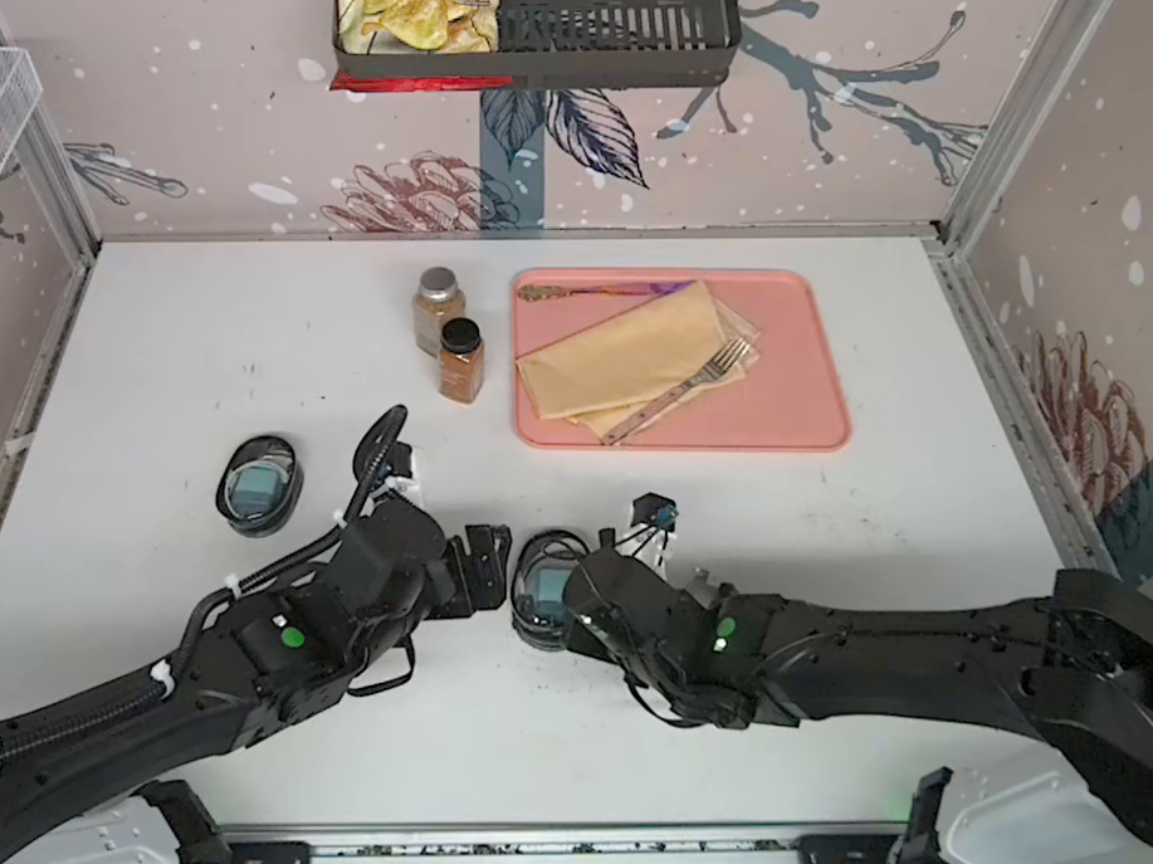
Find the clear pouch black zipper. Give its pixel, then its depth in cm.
(259, 484), 96.9 cm
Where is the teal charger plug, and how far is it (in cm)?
(255, 491), 95.7 cm
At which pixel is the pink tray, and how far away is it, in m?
(606, 357), 1.092 m
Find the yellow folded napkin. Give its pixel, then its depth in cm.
(610, 357), 109.2 cm
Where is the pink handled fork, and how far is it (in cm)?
(728, 357), 107.6 cm
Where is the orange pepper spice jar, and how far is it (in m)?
(463, 359), 1.002 m
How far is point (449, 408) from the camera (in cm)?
105.5
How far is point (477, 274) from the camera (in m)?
1.185
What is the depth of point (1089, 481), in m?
1.011
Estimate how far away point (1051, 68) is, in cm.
104.9
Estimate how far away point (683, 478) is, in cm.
98.5
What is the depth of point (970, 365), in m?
1.099
